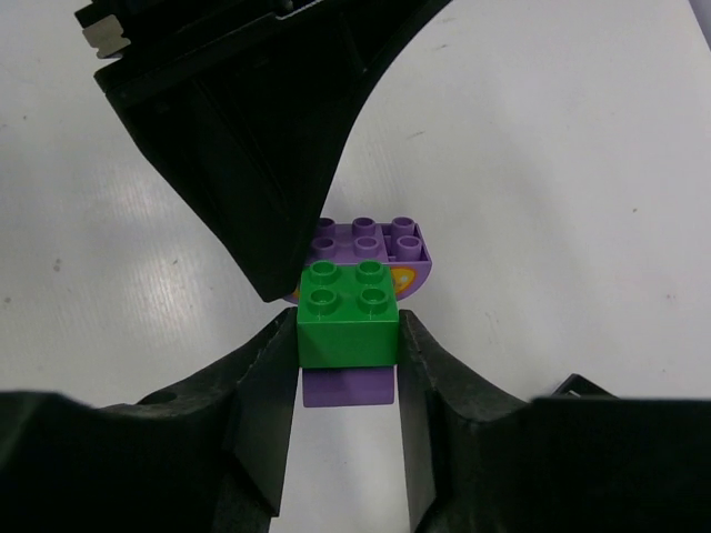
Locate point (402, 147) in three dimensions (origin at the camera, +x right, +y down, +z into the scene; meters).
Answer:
(0.032, -0.098, 0.365)

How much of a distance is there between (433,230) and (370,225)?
198 millimetres

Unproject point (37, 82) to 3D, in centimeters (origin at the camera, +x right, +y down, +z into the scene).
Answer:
(-25.4, -14.1, 33.5)

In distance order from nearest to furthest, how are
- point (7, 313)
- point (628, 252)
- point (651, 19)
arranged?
point (7, 313) → point (628, 252) → point (651, 19)

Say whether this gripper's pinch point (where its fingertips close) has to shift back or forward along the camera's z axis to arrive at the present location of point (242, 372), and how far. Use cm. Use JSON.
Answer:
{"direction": "back", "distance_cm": 6.0}

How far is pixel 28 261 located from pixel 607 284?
458 mm

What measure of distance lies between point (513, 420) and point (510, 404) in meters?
0.03

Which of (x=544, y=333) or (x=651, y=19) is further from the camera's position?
(x=651, y=19)

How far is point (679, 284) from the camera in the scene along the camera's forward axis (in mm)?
379

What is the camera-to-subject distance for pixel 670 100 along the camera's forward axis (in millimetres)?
405

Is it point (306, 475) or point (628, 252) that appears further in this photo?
point (628, 252)

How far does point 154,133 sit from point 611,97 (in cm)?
41.7

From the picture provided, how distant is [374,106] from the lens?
0.37 metres

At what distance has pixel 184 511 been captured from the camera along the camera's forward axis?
61 millimetres

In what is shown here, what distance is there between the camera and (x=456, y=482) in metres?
0.06

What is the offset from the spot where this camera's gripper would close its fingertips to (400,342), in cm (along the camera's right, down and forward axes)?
(1.6, 0.4, -2.5)

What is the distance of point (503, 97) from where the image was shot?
383mm

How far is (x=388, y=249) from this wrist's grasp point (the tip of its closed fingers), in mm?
35

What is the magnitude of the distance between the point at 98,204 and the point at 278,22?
0.959 ft

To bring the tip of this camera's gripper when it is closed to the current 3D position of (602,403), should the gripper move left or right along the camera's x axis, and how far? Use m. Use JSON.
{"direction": "right", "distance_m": 0.024}

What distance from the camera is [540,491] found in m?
0.04

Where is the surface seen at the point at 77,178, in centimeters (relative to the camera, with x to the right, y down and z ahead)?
(-21.9, -6.6, 32.9)

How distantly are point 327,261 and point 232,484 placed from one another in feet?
0.29

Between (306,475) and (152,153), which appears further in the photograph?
(306,475)

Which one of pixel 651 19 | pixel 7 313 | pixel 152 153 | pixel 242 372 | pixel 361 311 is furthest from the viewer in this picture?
pixel 651 19

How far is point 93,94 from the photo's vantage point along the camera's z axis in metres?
0.34

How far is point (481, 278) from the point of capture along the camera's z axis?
358mm
